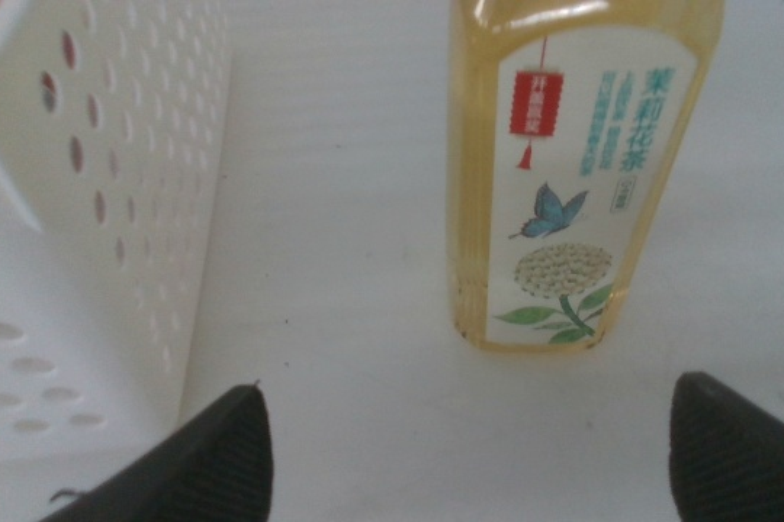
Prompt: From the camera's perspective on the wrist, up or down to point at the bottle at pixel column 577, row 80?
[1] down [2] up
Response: [2] up

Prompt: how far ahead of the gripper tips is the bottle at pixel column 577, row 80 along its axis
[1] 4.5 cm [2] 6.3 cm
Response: [1] 4.5 cm

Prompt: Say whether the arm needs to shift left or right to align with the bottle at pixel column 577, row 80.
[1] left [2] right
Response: [2] right

